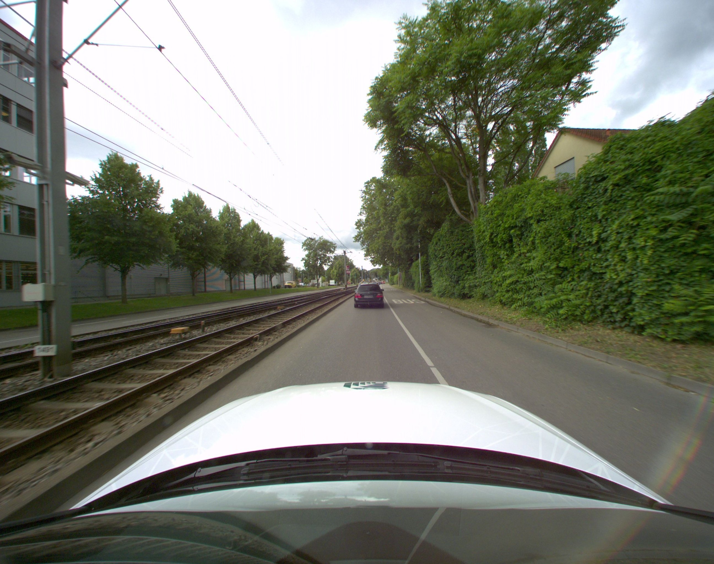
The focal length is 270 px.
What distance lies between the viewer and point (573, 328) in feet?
22.6

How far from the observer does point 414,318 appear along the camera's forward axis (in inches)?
428

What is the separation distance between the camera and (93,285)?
89.9ft

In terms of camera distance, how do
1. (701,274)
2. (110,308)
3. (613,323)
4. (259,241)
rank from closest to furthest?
(701,274)
(613,323)
(110,308)
(259,241)

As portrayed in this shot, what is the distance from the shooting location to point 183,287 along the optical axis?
40567 mm

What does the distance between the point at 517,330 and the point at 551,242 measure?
2.66 m

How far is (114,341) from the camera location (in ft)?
26.0

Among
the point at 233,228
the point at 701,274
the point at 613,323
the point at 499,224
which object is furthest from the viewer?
the point at 233,228

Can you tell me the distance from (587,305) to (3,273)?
36253 mm

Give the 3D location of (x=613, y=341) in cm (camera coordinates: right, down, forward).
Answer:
(505, 121, 535)

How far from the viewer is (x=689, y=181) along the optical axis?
4401mm

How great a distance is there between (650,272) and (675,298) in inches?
21.8

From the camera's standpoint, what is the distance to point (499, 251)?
10169mm

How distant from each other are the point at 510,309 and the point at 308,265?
220ft

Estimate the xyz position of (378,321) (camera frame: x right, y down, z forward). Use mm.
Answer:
(610, 1538, 10107)

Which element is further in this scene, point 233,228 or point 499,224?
point 233,228

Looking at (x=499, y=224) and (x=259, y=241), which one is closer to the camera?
(x=499, y=224)

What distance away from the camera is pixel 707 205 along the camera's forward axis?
15.1ft

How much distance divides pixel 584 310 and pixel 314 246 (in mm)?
71411

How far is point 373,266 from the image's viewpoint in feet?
142

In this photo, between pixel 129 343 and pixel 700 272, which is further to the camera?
pixel 129 343

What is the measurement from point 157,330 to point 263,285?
215ft

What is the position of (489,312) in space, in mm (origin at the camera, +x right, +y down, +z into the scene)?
(5027, 1240, 10565)
